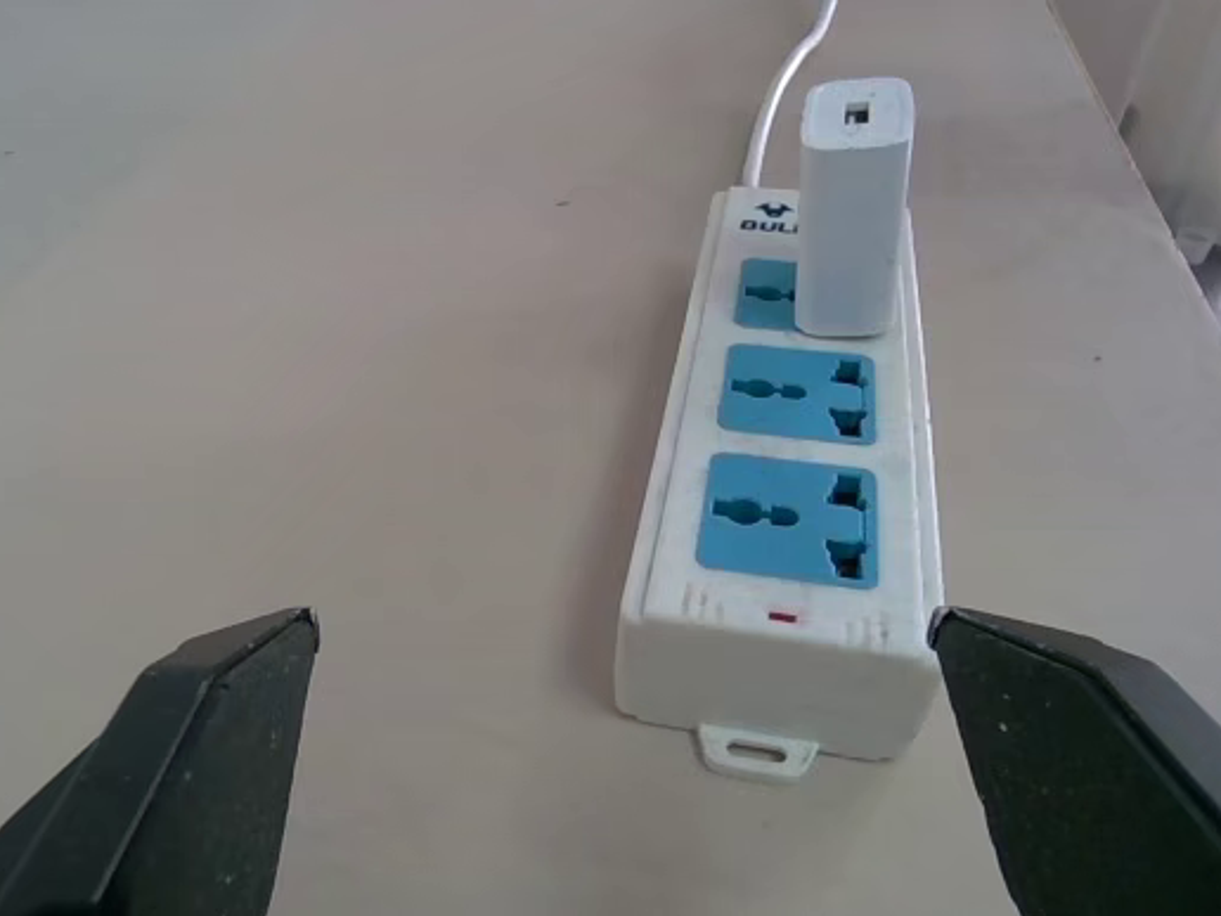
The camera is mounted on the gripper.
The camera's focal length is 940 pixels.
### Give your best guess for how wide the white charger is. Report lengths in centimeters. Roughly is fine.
2 centimeters

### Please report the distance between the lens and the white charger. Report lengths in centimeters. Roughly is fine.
19 centimeters

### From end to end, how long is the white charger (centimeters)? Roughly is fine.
5 centimeters

